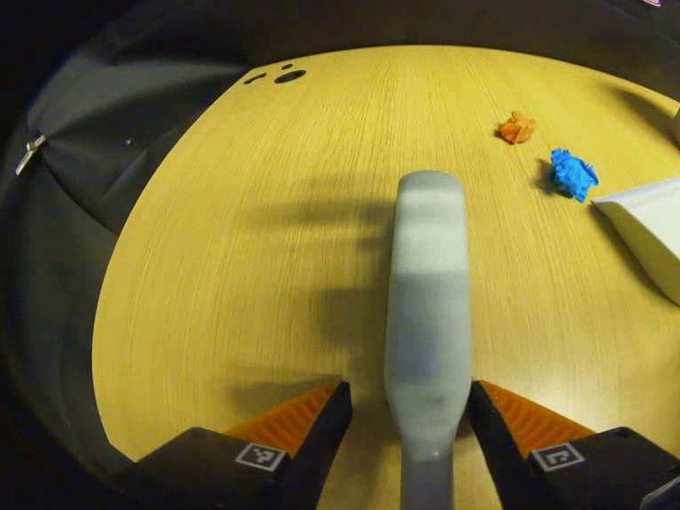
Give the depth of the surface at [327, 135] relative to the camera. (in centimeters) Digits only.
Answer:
25.0
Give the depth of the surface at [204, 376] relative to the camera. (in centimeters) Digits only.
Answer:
16.6
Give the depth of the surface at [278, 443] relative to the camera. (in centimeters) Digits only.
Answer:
8.1
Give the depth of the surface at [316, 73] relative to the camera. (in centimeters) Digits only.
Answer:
34.0
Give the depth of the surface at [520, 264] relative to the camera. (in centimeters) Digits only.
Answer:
15.3
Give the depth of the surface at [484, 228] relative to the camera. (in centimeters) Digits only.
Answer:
17.1
